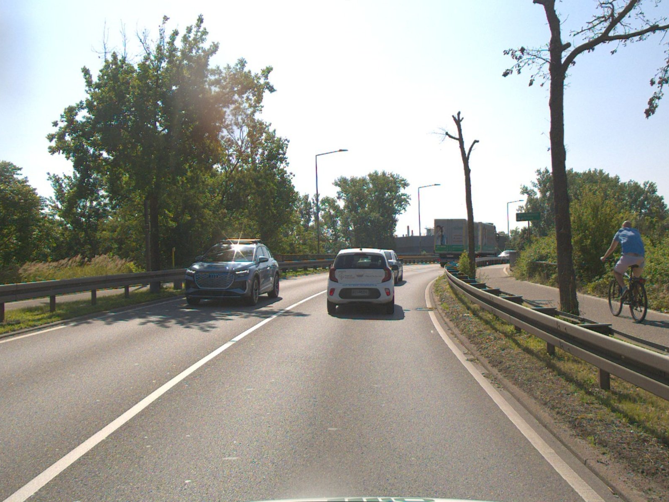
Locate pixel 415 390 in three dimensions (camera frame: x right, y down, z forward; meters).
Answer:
(0.89, 1.47, 7.43)

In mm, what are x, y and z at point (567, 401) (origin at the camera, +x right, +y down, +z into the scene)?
(2121, 1306, 6112)

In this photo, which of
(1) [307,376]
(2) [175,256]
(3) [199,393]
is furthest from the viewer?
(2) [175,256]

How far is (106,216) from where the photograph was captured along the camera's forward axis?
42015 mm

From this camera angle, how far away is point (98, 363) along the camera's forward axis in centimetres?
887

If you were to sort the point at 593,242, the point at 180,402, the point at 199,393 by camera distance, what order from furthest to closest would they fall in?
the point at 593,242, the point at 199,393, the point at 180,402

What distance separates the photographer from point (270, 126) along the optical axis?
46.2 metres

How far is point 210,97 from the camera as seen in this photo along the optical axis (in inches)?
872

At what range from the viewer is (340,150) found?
172 feet

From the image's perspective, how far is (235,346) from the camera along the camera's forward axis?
10.5 meters

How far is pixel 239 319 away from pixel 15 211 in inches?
792

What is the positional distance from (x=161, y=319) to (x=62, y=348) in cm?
414

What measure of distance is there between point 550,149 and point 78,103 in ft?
51.9

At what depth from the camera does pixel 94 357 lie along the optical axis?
9329mm

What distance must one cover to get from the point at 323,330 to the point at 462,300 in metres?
5.47

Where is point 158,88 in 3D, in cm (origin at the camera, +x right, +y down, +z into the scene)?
(-594, -521, 2280)

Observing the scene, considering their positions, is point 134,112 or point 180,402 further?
point 134,112

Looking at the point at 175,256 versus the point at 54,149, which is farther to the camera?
the point at 175,256

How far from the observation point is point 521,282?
79.0 ft

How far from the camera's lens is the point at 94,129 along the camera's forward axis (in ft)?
65.0

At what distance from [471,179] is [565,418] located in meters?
16.3

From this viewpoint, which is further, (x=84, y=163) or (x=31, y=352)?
(x=84, y=163)

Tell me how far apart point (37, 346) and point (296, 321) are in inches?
212
